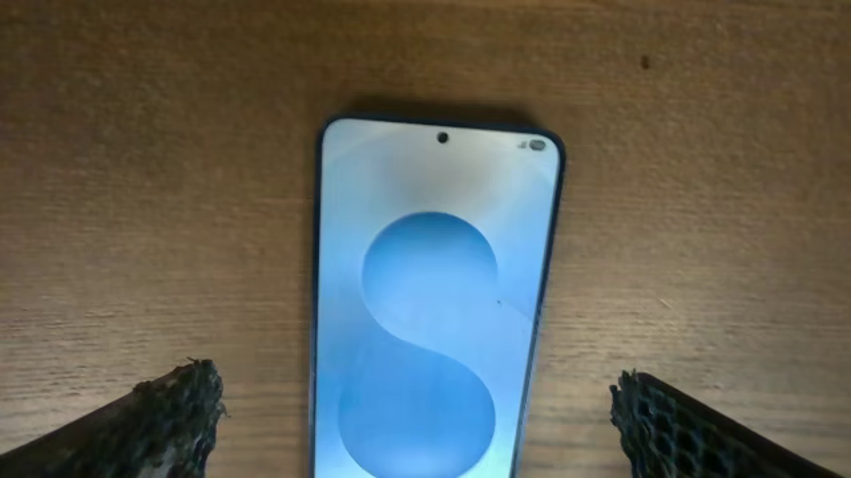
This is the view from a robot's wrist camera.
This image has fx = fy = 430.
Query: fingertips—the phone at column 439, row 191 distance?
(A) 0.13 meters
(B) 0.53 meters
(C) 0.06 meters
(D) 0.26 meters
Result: (C)
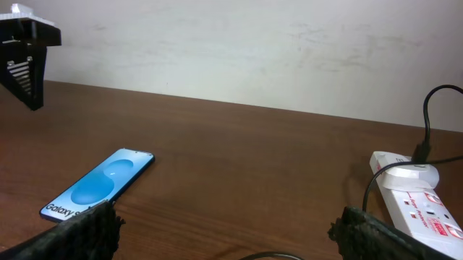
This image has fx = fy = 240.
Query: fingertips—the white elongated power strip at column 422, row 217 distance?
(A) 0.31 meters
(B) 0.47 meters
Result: (A)
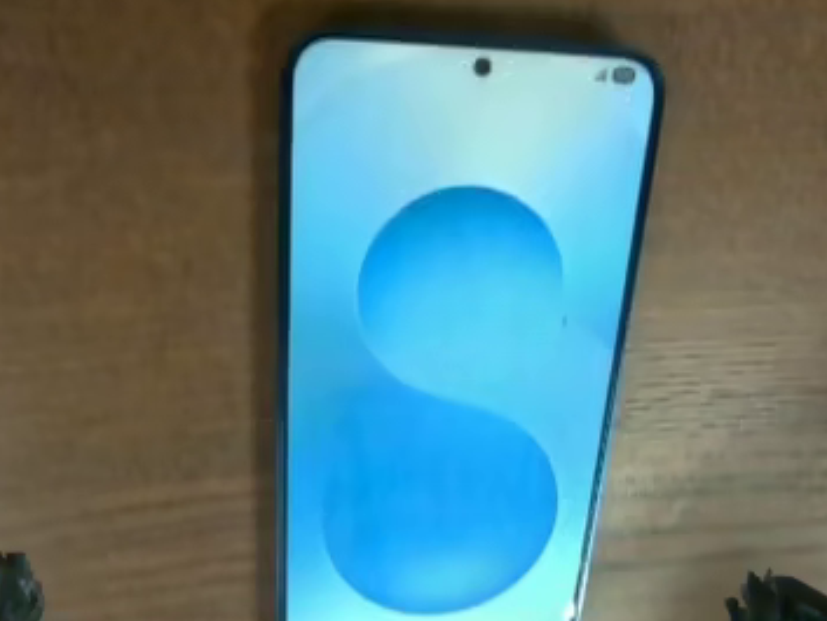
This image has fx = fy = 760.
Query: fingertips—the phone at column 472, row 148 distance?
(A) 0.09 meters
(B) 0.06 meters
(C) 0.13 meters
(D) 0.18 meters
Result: (A)
